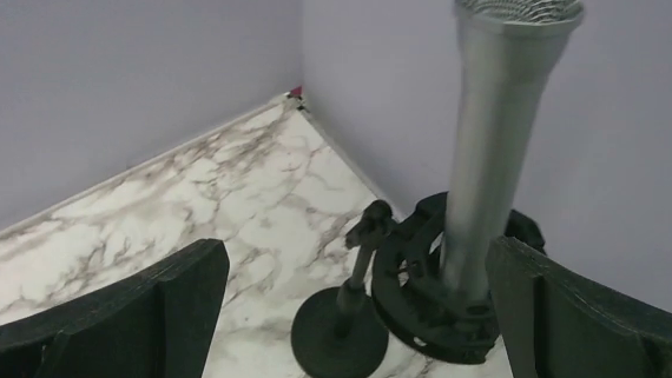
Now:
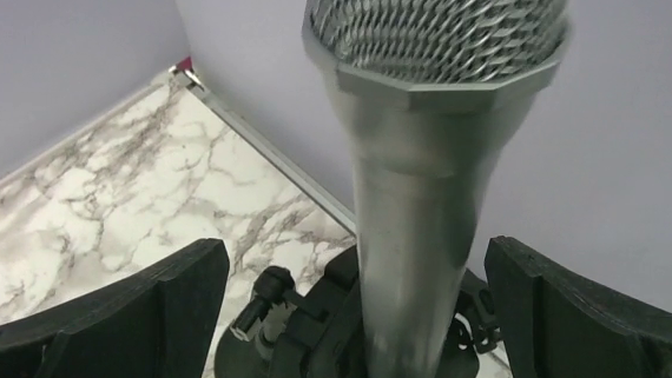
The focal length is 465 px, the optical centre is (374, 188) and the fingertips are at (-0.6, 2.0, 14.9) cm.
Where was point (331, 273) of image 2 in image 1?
[419, 212]
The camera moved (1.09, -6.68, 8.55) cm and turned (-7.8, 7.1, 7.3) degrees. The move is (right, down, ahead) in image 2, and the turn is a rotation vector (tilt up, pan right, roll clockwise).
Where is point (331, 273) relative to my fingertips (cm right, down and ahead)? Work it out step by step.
In image 1: (419, 212)
Lens distortion: small
Corrected for the turn = (419, 212) rotated by (7.8, -7.1, -7.3) degrees = (360, 146)
Parallax in y = 146 − 273 = -127 px
Pixels from centre = 146 − 188 = -42 px
Depth = (focal length × move down − pixels from centre × move ahead) ÷ parallax = (465 × (-6.68) − (-42) × 8.55) ÷ (-127) = (-3106.2 − (-359.1)) ÷ (-127) = -2747.1 ÷ (-127) = 21.6 cm
Right of the camera = (x − centre x) × depth ÷ focal length = (331 − 374) × 21.6 ÷ 465 = -2.0 cm
Down from the camera = (y − centre y) × depth ÷ focal length = (273 − 188) × 21.6 ÷ 465 = 3.9 cm
From the fingertips = (right, down, depth) − fingertips = (-2.0, 3.9, 21.6) − (-0.6, 2.0, 14.9) = (-1.4, 1.9, 6.7) cm
Would the fingertips close on that exact spot? no
